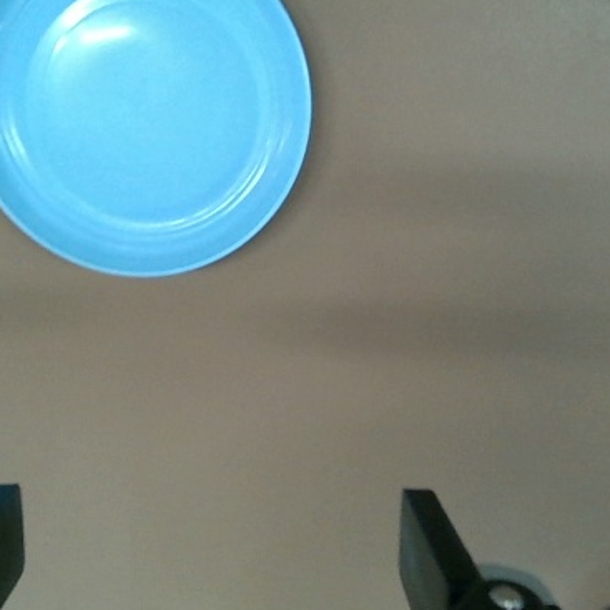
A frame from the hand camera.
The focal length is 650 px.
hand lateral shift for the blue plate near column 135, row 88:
left by 6 cm
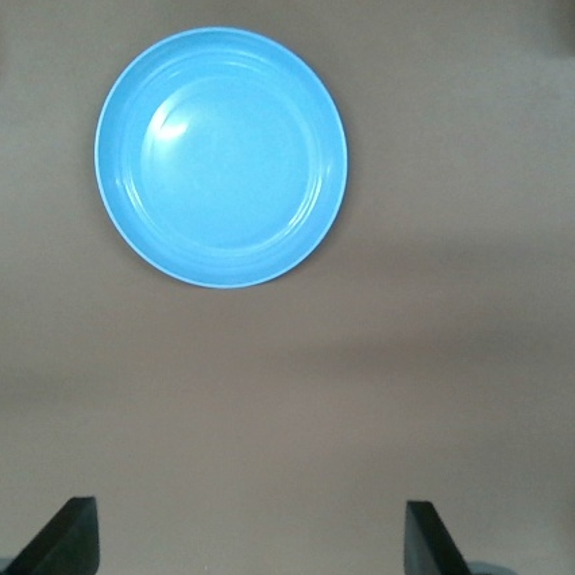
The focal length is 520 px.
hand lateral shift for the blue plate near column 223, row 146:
left by 4 cm
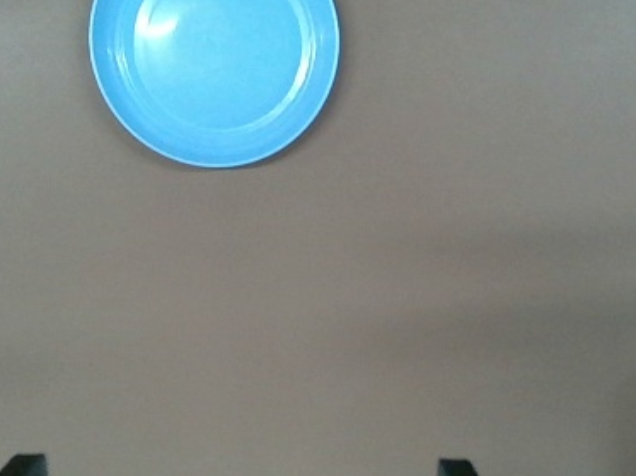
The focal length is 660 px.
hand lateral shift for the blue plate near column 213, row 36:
left by 5 cm
